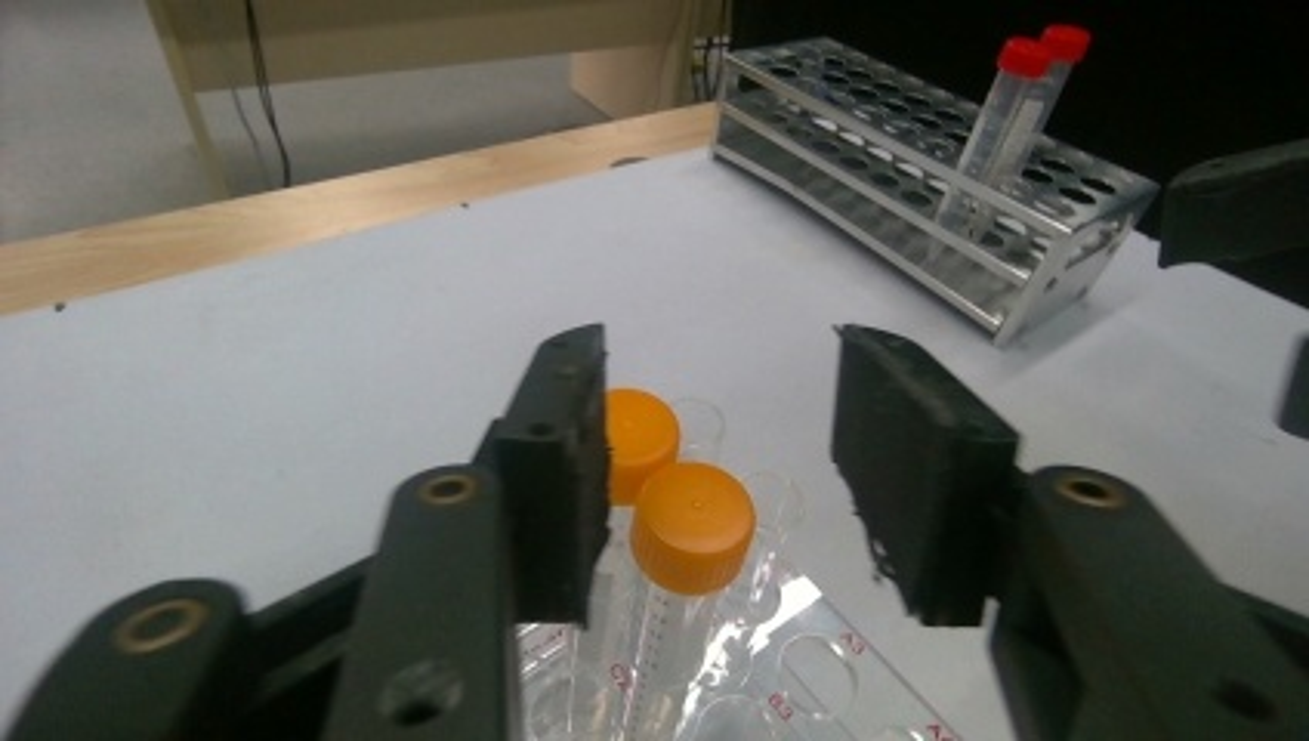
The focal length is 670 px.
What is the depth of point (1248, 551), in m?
0.272
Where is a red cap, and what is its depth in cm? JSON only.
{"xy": [1023, 57], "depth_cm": 30.2}
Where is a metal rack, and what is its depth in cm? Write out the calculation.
Position in the image: (810, 134)
Edges: (720, 105), (1101, 274)
Size in the image = √((1101 − 720)² + (274 − 105)²) = 417 px
True size ≈ 25.4 cm
Distance = focal length × true size / size in the image = 670 × 25.4 / 417 = 40.8 cm
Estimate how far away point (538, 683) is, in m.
0.140
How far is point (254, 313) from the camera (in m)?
0.315
